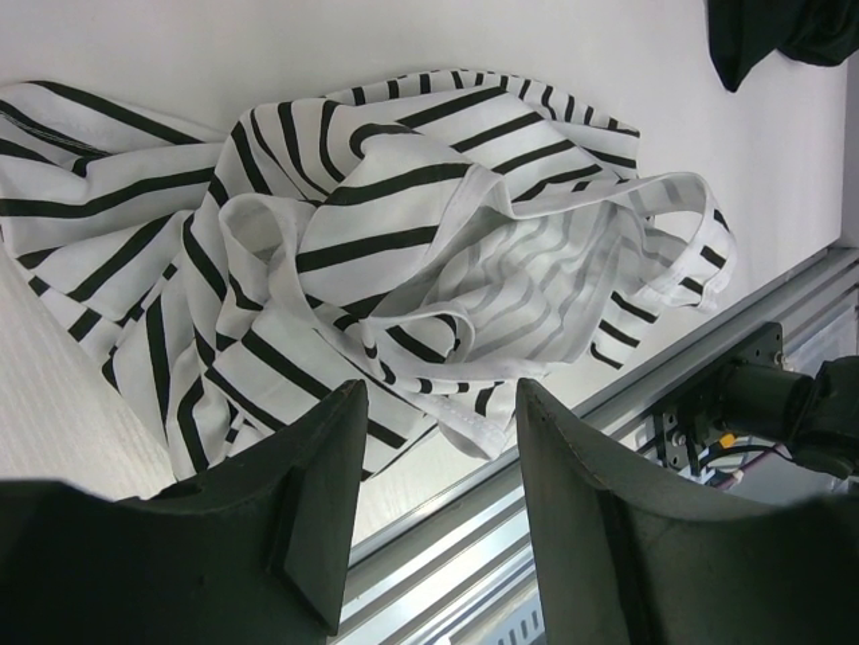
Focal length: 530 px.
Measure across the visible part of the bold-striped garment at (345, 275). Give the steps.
Physical span ≈ 30.3 cm
Edges: (30, 284), (733, 264)
Span in the image = √((733 − 30)² + (284 − 264)²) = 703 px
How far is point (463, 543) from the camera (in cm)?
33.6
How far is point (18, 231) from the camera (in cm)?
16.4
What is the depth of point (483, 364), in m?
0.21
